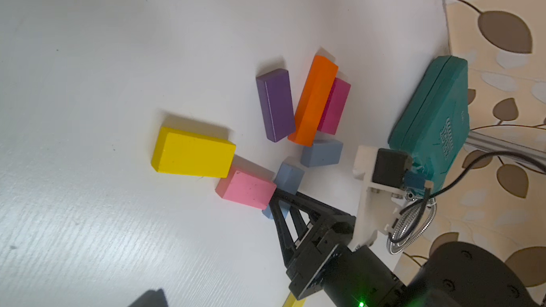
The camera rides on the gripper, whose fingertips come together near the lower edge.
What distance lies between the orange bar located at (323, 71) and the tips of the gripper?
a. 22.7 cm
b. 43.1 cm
a
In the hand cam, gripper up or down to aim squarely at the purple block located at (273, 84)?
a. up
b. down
a
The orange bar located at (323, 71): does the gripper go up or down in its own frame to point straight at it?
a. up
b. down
a
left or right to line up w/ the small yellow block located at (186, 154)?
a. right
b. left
b
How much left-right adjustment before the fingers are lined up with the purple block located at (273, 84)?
left by 2.0 cm
